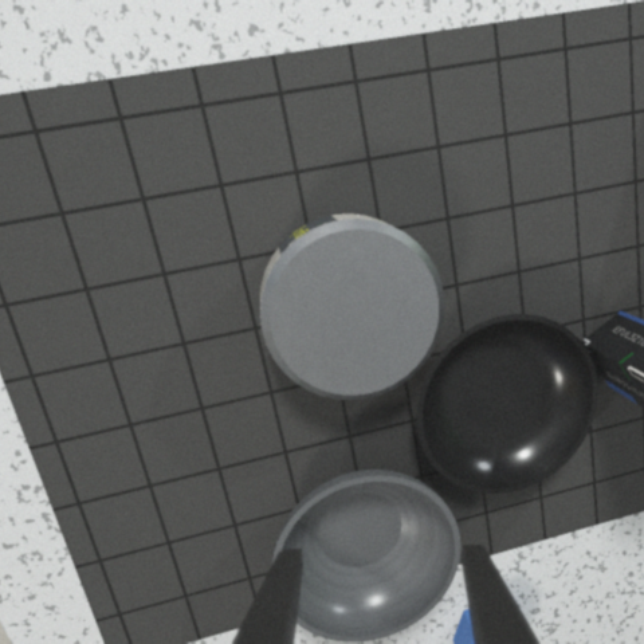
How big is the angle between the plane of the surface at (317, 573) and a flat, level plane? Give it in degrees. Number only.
34
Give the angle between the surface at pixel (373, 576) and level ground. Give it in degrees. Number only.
31
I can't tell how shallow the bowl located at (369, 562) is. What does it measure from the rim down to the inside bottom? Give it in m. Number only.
0.028
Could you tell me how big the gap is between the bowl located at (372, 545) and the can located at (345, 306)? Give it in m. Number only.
0.042
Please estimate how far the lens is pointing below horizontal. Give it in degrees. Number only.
74
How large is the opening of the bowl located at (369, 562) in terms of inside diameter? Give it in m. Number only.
0.093
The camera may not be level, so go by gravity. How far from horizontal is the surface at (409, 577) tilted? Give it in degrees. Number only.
43
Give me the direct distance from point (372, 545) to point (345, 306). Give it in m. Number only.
0.154
